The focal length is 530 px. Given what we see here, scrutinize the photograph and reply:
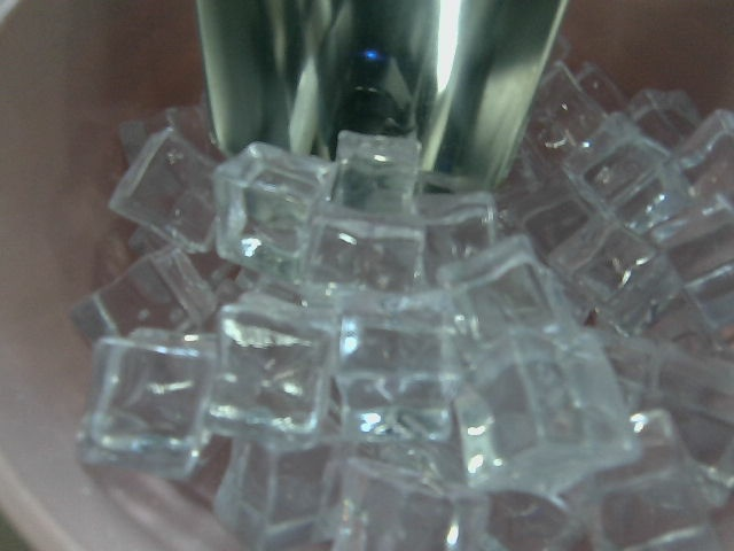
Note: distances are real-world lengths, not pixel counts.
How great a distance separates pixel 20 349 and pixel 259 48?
2.90 inches

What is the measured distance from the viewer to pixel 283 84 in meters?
0.088

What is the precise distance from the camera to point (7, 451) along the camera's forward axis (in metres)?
0.080

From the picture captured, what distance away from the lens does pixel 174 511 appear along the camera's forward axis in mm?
106

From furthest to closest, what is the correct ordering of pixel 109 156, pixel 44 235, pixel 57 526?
1. pixel 109 156
2. pixel 44 235
3. pixel 57 526

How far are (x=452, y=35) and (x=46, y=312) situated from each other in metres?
0.102

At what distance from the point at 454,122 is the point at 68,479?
88 millimetres

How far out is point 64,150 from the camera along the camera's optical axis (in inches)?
5.38

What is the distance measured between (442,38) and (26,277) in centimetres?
10.1

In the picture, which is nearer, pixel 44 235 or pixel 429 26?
pixel 429 26

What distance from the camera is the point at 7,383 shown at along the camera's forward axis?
94mm

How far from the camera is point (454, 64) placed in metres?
0.085

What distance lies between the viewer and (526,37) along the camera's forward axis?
79 millimetres

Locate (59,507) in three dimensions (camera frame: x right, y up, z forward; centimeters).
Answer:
(-4.6, -3.4, 7.9)

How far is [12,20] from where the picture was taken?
0.369ft

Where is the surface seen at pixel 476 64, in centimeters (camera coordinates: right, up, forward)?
(1.7, 3.4, 8.4)

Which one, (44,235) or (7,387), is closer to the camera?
(7,387)

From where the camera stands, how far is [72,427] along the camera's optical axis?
10.0 centimetres

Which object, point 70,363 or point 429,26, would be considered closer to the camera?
point 429,26

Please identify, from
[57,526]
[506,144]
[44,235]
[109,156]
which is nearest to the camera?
[57,526]

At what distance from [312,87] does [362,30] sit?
0.043 feet

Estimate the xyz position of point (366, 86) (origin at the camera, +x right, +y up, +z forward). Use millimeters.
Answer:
(0, 32, 90)
